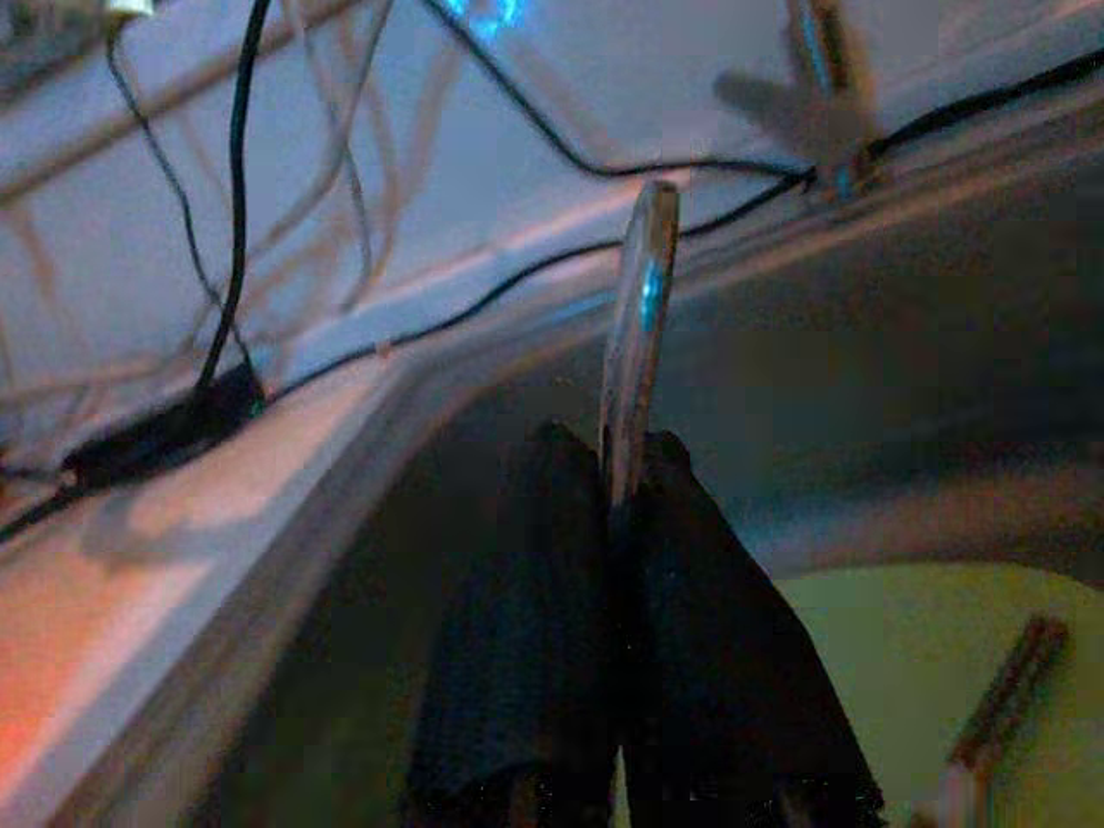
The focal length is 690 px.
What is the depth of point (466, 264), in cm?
45.0
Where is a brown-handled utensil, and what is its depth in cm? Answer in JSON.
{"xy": [1004, 696], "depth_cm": 23.9}
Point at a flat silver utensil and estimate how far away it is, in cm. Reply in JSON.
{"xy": [639, 294], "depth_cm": 7.4}
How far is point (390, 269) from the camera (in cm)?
46.8
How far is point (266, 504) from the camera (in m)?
0.320
